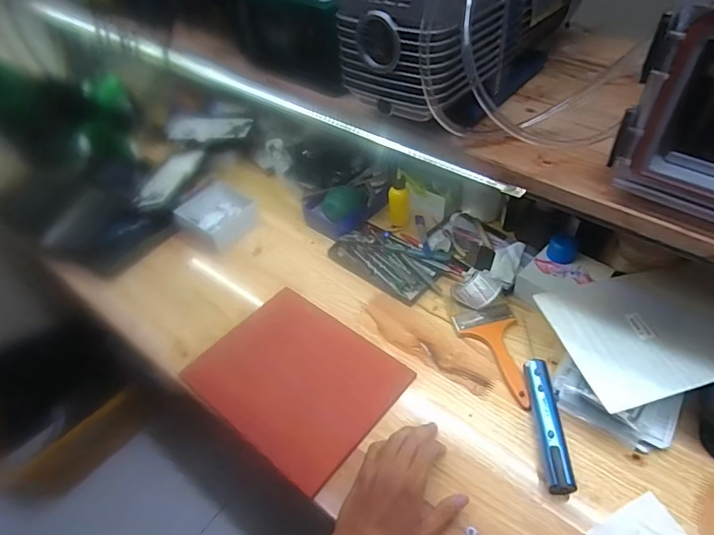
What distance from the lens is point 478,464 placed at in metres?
0.516

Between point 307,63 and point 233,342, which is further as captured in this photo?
point 233,342

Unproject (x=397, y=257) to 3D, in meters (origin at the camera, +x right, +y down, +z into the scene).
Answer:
(0.065, -0.015, 0.725)

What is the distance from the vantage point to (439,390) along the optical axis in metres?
0.582

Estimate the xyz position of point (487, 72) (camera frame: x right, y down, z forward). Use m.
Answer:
(0.124, -0.186, 0.430)

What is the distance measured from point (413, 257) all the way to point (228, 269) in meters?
0.296

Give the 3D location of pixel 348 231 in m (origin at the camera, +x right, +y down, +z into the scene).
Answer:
(-0.013, -0.060, 0.772)

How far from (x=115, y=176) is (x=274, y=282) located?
1.213 feet

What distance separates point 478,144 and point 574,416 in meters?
0.342

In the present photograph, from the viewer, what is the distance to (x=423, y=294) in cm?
68.7

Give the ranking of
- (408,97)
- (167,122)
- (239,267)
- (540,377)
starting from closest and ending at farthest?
1. (408,97)
2. (540,377)
3. (239,267)
4. (167,122)

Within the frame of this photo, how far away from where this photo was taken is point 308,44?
1.597 ft

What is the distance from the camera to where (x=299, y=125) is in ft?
3.163

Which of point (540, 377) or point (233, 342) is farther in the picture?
point (233, 342)

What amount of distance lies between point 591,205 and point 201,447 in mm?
1154

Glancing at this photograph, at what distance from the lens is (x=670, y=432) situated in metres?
0.505

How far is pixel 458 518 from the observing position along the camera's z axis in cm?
47.9

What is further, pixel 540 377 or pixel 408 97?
pixel 540 377

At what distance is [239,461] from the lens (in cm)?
122.1

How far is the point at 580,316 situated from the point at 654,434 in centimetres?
15.2

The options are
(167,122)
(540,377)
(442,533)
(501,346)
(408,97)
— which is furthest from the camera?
(167,122)

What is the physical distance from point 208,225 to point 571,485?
663 millimetres

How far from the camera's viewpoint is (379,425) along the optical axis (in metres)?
0.559
